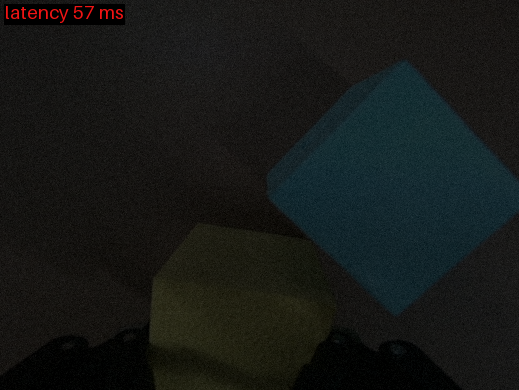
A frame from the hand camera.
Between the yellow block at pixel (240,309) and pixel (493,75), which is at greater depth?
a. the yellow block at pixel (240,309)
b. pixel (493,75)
b
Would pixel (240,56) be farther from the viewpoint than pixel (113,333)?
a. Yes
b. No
b
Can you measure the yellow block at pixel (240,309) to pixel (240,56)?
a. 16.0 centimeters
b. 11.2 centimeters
b
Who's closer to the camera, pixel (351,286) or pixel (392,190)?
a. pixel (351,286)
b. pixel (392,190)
b
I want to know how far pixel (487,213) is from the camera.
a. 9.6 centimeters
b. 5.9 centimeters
a
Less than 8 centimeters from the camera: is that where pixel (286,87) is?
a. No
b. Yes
a
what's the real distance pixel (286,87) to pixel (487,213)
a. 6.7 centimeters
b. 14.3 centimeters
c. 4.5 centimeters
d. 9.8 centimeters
d
